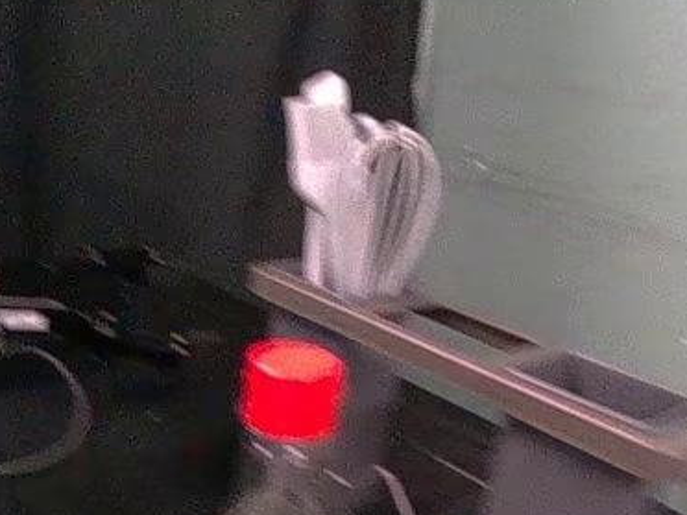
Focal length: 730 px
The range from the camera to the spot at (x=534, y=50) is 895 mm.
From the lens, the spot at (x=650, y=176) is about 797 mm away.
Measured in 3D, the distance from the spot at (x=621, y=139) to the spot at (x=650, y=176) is 56 mm.
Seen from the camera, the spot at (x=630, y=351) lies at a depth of 826 mm.
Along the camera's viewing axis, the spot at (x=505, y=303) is 954 mm out.
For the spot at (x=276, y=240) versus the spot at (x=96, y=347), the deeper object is the spot at (x=276, y=240).
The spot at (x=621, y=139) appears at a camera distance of 820 mm.
